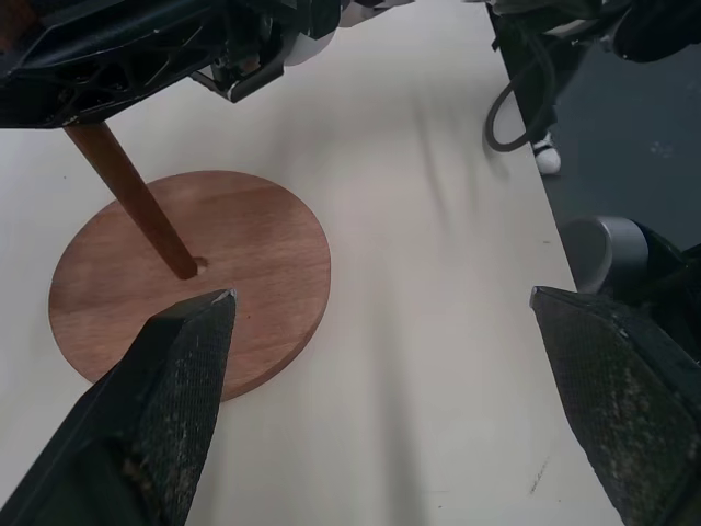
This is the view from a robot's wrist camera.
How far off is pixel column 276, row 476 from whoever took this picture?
about 18.6 centimetres
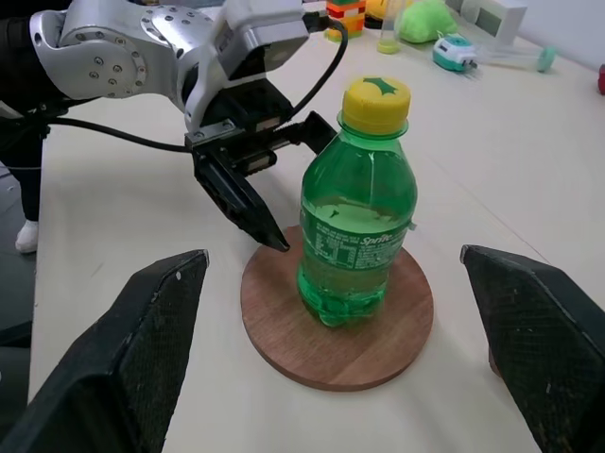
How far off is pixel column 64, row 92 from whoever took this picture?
about 26.2 centimetres
